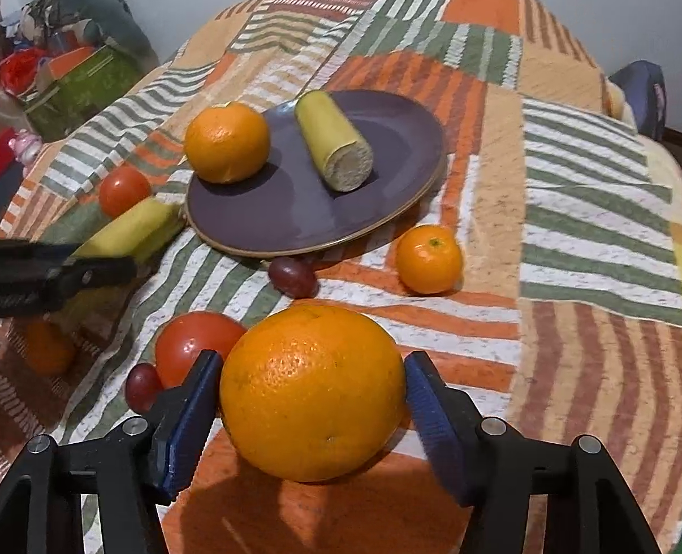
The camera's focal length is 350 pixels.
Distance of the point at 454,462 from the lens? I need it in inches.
2.8
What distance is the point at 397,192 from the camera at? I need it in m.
0.204
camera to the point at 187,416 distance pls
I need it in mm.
78
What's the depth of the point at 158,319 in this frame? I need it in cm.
18.3
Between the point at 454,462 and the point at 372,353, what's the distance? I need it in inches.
1.7
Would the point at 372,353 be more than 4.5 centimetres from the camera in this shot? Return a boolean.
True
